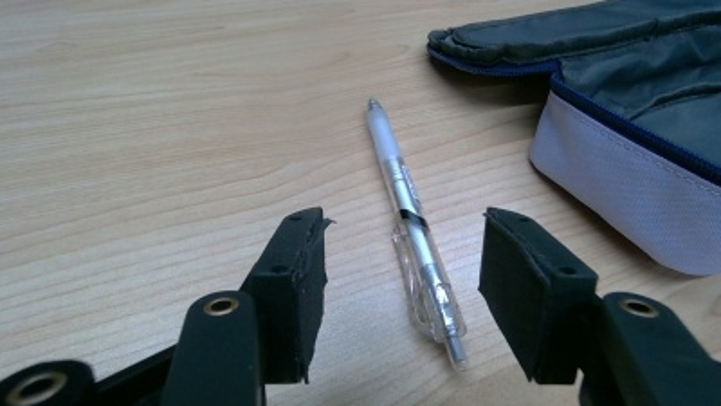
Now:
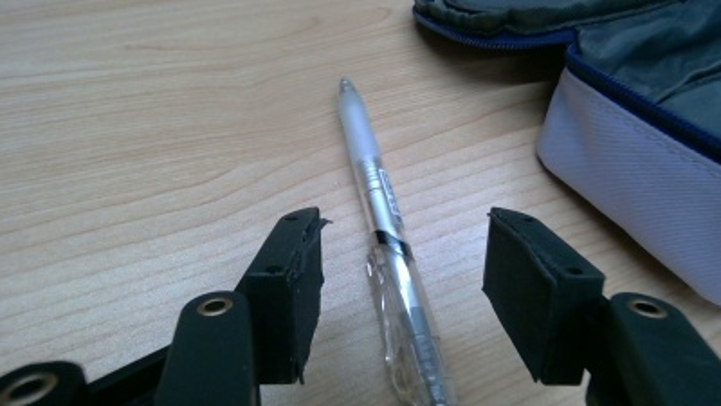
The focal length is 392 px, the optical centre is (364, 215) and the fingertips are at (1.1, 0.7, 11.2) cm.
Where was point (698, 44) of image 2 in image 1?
[664, 74]
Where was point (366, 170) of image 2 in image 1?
[392, 166]
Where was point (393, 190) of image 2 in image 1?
[413, 182]
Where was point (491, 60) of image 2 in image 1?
[491, 86]
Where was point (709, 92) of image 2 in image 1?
[672, 112]
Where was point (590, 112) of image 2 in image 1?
[572, 125]
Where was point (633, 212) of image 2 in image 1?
[603, 198]
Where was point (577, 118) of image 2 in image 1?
[561, 129]
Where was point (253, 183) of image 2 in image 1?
[301, 176]
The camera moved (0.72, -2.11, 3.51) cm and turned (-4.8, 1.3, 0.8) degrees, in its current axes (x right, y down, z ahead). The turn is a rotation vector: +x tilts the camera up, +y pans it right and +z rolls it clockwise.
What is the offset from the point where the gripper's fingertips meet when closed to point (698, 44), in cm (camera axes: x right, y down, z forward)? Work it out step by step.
Same point in image 1: (664, 74)
Lens distortion: small
With the camera's turn undone = (664, 74) rotated by (4.8, -1.3, -0.8) degrees = (658, 34)
Shift in x = 658 − 698 = -40 px
Pixels from centre = 658 − 364 = 294 px
Depth = (focal length × move right − pixels from centre × move ahead) / shift = (392 × 0.72 − 294 × 3.51) / (-40) = (282.24 − 1031.94) / (-40) = -749.7 / (-40) = 18.7 cm
Right of the camera ≈ 16.1 cm
Down from the camera ≈ -8.3 cm
Offset = (right, down, depth) − fingertips = (16.1, -8.3, 18.7) − (1.1, 0.7, 11.2) = (15.0, -9.0, 7.5) cm
Is that point where the fingertips would close? no
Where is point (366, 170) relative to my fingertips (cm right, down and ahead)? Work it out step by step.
Same point in image 1: (392, 166)
Lens distortion: small
With the camera's turn undone = (392, 166) rotated by (4.8, -1.3, -0.8) degrees = (382, 132)
Shift in y = 132 − 170 = -38 px
Pixels from centre = 132 − 215 = -83 px
Depth = (focal length × move down − pixels from centre × move ahead) / shift = (392 × (-2.11) − (-83) × 3.51) / (-38) = (-827.12 − (-291.33)) / (-38) = -535.79 / (-38) = 14.1 cm
Right of the camera = (x − centre x) × depth / focal length = (366 − 364) × 14.1 / 392 = 0.1 cm
Down from the camera = (y − centre y) × depth / focal length = (170 − 215) × 14.1 / 392 = -1.6 cm
Offset = (right, down, depth) − fingertips = (0.1, -1.6, 14.1) − (1.1, 0.7, 11.2) = (-1.0, -2.3, 2.9) cm
Is that point where the fingertips would close? no
